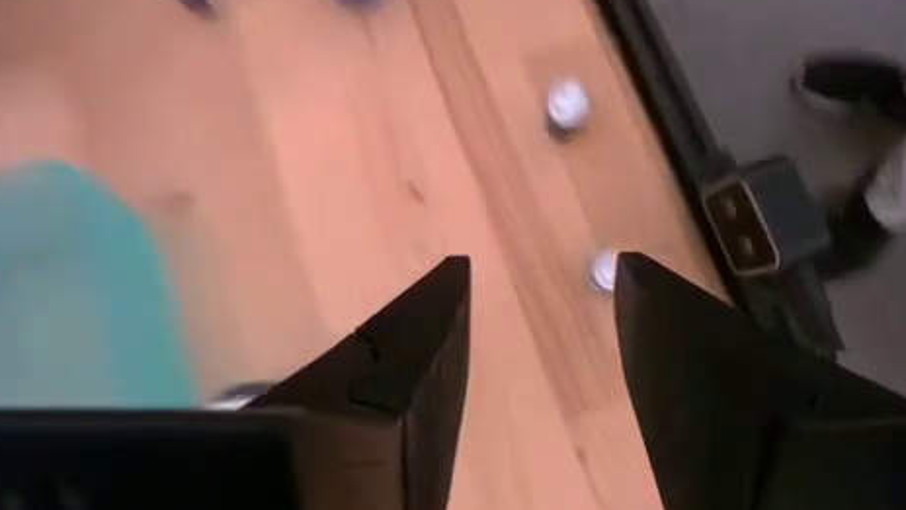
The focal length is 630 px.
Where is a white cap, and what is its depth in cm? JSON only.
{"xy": [567, 96], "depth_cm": 29.9}
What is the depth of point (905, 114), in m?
1.098
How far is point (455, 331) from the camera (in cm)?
7.9
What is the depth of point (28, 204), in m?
0.321
